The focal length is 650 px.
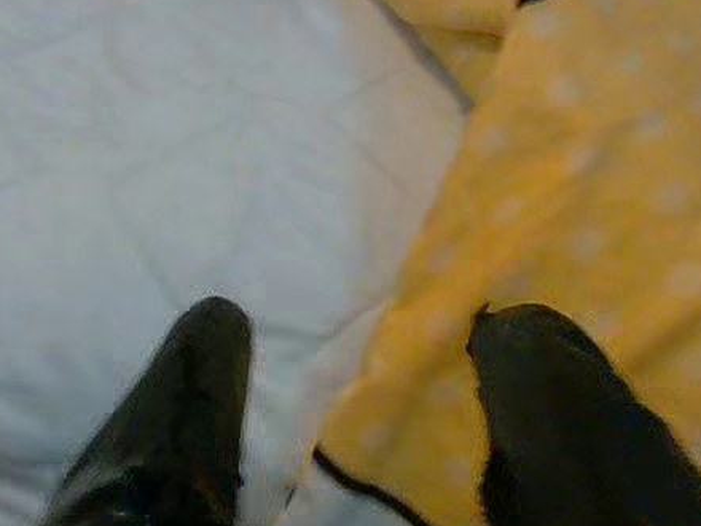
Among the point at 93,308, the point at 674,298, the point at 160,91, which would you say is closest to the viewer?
the point at 674,298

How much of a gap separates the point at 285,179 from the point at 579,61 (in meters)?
0.126

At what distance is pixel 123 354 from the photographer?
0.254 metres

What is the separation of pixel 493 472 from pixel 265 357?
6.81 inches

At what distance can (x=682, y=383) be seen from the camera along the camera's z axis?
0.203 meters

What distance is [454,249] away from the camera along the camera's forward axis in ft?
0.718

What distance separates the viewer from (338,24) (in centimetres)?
34.7

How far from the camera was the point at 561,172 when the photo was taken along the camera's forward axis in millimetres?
212

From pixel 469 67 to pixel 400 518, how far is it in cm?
18.3

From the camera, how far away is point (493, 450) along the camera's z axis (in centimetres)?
9.5

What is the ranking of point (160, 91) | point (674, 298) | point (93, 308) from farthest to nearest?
point (160, 91) > point (93, 308) > point (674, 298)

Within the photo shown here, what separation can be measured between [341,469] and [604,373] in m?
0.163

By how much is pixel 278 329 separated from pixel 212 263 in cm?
4.0

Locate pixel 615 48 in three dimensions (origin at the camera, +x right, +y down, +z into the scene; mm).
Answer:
(92, -74, 229)

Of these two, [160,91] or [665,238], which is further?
[160,91]

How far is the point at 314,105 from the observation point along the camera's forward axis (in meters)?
0.309

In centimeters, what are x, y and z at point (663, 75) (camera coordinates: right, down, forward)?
(10.8, -6.4, 22.8)

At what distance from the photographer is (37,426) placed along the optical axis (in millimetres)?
252

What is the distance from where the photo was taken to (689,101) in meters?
0.225

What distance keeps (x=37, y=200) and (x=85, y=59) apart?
98mm

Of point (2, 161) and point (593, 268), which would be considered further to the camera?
point (2, 161)

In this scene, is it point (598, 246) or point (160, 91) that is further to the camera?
point (160, 91)

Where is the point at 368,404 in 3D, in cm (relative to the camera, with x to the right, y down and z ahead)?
(0.6, 4.9, 22.4)
